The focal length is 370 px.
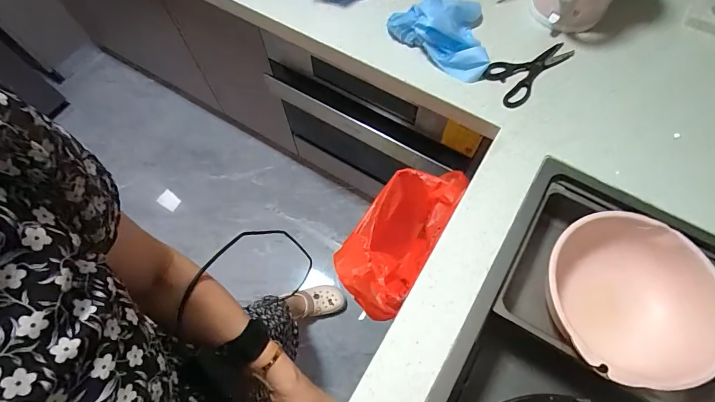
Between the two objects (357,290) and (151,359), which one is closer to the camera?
(151,359)

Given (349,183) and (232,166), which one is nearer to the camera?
(349,183)

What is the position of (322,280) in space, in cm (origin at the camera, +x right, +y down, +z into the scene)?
(-14.3, 32.2, 148.6)

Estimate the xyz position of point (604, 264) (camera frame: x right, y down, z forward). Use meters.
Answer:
(0.453, 0.117, 0.677)

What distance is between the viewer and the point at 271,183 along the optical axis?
5.232 ft

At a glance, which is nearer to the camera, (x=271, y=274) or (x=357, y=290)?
(x=357, y=290)

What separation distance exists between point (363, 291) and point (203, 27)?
2.845 ft

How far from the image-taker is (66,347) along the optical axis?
196 mm

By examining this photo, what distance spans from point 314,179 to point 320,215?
0.168 m

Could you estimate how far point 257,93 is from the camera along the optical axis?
1.168 m

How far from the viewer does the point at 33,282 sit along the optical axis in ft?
0.636

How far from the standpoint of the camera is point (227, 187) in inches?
62.11

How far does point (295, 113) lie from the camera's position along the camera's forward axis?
3.654ft

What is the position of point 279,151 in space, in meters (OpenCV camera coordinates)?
(-0.337, -0.217, 1.600)

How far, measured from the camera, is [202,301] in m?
0.420

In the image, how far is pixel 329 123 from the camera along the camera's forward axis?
1.018m

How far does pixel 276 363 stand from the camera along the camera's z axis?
0.446 meters

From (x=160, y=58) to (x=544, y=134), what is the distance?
50.69 inches

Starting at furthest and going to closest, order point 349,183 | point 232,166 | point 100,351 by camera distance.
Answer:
point 232,166, point 349,183, point 100,351

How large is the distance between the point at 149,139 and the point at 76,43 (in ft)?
1.465

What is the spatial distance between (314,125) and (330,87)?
0.547ft

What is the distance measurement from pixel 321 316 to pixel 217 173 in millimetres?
767

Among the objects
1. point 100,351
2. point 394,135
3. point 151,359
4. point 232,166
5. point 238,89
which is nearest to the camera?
point 100,351
